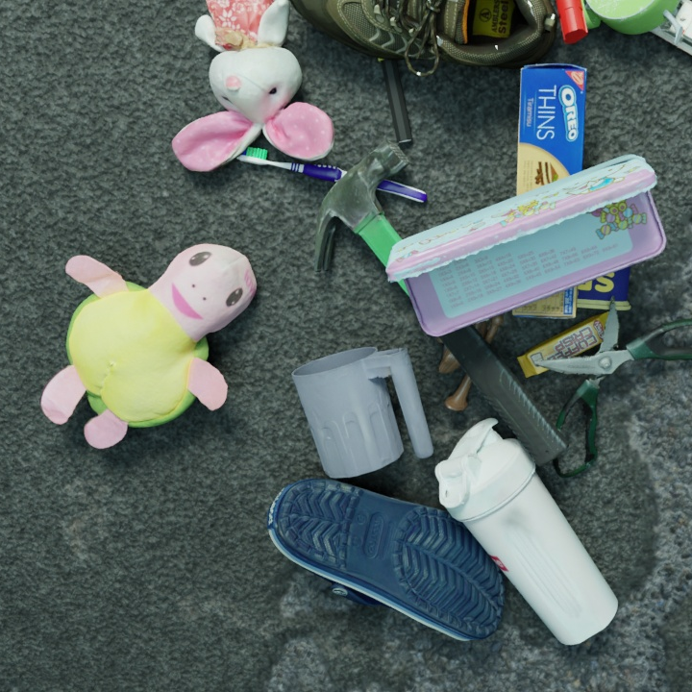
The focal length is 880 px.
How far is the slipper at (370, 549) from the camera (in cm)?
86.0
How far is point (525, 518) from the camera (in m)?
0.795
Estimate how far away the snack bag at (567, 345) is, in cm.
84.5
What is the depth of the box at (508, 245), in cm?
68.2
